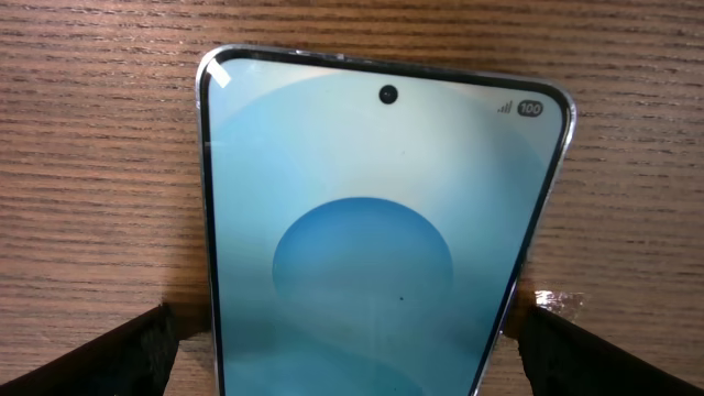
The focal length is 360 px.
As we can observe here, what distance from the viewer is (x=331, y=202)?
0.074 metres

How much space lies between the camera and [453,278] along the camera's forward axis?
0.081m

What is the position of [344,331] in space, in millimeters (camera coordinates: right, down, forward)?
(-2, 33, 88)

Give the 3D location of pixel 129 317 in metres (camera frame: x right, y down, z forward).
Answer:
(-0.061, 0.032, 0.097)

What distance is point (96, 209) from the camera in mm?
84

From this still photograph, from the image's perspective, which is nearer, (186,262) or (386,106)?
(386,106)

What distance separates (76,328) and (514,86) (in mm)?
125

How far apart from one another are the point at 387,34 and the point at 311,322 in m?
0.067

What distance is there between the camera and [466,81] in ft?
0.210

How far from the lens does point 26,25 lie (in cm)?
6.9

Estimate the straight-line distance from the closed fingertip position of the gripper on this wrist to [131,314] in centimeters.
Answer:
5.9

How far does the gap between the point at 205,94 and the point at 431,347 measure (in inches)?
3.09

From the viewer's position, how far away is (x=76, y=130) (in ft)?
0.252

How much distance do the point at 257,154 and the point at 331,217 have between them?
0.064ft

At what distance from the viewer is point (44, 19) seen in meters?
0.069

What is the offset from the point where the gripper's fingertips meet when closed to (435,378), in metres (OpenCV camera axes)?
(0.023, 0.015, 0.001)

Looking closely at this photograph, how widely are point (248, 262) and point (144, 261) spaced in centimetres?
3.1

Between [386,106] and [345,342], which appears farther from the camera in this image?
[345,342]

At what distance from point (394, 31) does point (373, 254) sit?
0.046 m

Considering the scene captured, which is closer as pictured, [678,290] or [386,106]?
[386,106]

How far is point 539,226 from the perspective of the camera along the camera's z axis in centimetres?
8.5

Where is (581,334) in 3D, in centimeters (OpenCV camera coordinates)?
(4.8, 2.9, 7.5)

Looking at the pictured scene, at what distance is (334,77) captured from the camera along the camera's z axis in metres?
0.064

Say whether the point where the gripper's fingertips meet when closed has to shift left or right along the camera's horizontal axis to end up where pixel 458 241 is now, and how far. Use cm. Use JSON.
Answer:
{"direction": "right", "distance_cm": 2.4}
